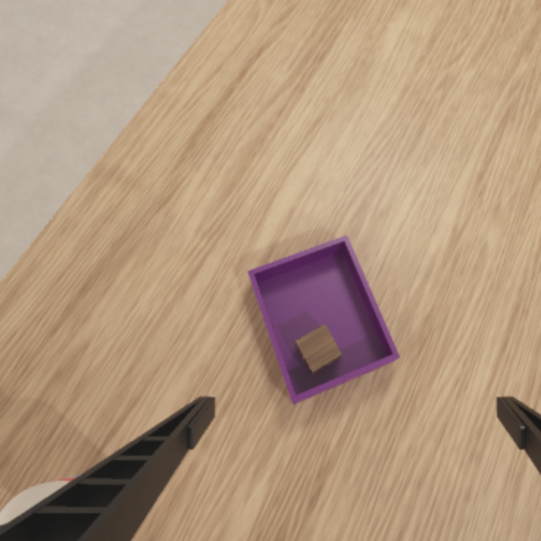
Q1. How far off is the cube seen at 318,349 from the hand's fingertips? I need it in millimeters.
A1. approx 297 mm

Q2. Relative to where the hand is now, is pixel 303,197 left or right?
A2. Left, no doubt.

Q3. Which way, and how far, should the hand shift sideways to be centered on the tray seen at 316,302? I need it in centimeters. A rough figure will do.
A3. Looks like 4 cm left.

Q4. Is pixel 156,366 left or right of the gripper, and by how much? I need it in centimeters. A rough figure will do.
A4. Close to 18 cm left.

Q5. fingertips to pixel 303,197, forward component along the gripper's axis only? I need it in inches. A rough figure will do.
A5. Approx. 15 in.

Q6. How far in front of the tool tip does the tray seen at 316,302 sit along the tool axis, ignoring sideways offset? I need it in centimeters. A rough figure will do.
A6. Around 33 cm forward.

